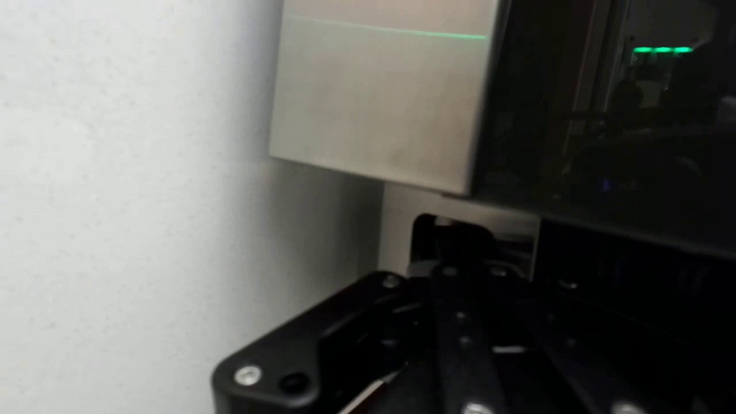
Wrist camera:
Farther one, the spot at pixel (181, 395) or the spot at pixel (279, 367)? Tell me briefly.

That's the spot at pixel (181, 395).

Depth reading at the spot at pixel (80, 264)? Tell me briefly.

I'd say 0.109 m.

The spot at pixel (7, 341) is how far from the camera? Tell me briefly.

Roughly 0.100 m.

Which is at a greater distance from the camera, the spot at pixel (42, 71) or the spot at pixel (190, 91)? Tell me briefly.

The spot at pixel (190, 91), I'd say.

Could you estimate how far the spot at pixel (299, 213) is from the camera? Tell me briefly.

It's 0.170 m away.

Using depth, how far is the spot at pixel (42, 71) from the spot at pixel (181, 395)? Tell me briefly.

roughly 0.105 m

